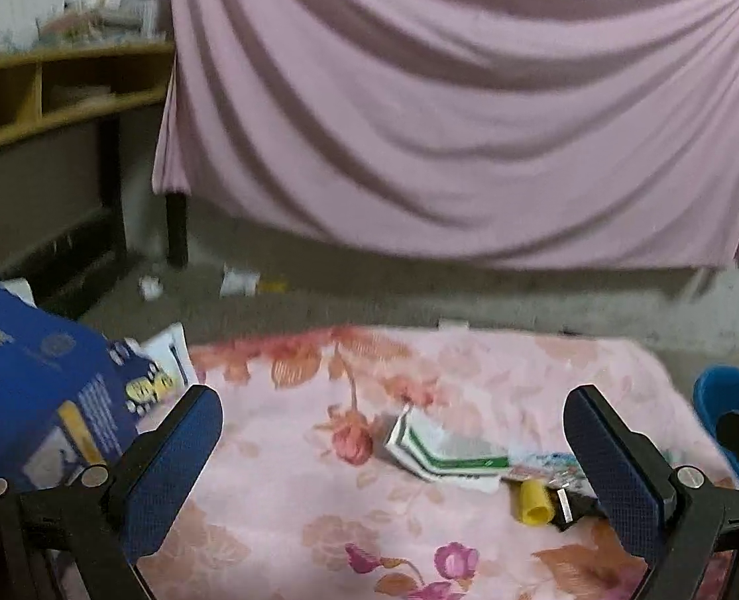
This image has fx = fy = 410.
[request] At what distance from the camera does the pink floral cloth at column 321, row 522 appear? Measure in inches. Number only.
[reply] 6.6
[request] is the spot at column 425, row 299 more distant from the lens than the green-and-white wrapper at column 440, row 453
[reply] yes
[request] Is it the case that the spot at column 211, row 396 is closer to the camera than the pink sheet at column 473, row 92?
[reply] yes
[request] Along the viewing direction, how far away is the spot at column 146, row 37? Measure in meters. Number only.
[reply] 0.794
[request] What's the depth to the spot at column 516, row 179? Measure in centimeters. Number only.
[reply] 95.5
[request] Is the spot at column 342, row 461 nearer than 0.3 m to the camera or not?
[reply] yes
